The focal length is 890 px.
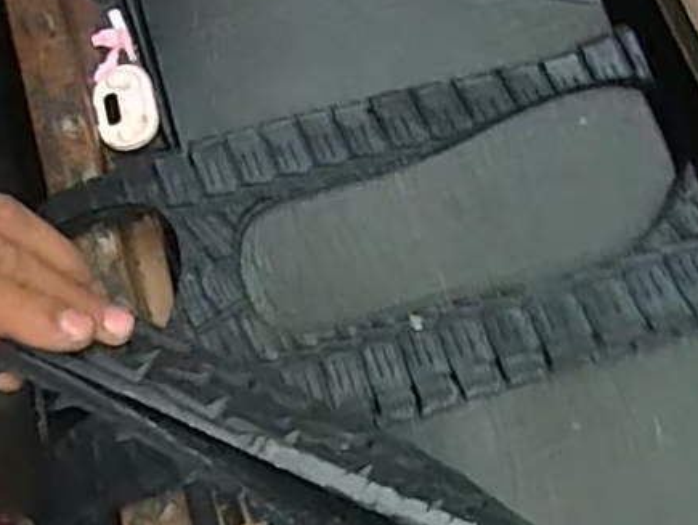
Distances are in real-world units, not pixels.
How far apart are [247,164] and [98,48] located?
0.180 metres

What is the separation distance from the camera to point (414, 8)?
0.573 m

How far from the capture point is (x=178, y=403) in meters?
0.285

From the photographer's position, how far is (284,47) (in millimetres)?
568

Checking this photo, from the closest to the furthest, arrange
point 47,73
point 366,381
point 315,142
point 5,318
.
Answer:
1. point 5,318
2. point 366,381
3. point 315,142
4. point 47,73

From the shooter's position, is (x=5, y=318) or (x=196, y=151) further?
(x=196, y=151)

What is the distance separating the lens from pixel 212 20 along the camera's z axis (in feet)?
1.904

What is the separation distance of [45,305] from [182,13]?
357 mm

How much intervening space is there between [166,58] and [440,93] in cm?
18.0

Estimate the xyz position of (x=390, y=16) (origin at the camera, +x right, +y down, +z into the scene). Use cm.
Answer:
(2.7, -15.9, 57.0)

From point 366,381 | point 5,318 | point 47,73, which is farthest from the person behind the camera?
point 47,73

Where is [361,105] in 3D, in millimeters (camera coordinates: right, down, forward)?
(8, -96, 541)

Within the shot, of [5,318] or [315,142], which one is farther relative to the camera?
[315,142]

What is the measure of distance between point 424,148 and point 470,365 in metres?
0.139

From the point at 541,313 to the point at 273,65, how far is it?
8.98 inches

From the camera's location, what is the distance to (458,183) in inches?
21.47

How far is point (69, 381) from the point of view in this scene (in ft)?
0.924

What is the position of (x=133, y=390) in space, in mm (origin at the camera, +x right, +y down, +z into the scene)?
(-67, 40, 283)

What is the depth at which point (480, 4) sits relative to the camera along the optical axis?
57.4 cm

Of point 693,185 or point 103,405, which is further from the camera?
point 693,185

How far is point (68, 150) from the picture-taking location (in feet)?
1.893

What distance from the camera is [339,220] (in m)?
0.534

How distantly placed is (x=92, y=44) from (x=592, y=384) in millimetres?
407
